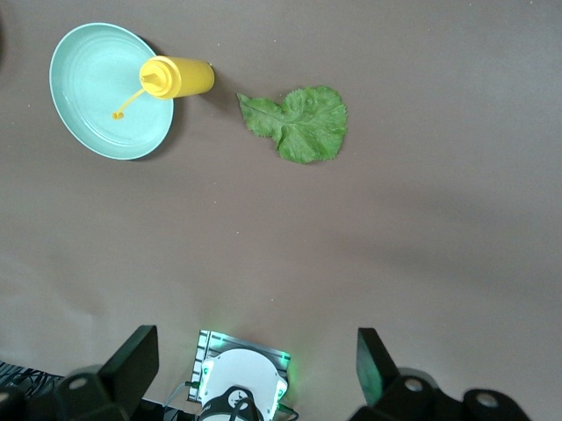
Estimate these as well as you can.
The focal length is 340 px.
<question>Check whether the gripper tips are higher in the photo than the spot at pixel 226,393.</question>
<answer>Yes</answer>
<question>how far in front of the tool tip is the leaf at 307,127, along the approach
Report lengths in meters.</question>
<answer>Approximately 0.37 m</answer>
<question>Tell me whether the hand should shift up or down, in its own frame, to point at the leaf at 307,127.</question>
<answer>Up</answer>
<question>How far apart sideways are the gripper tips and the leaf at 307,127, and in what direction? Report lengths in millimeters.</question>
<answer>Right: 51 mm</answer>
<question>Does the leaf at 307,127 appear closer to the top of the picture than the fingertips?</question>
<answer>Yes</answer>
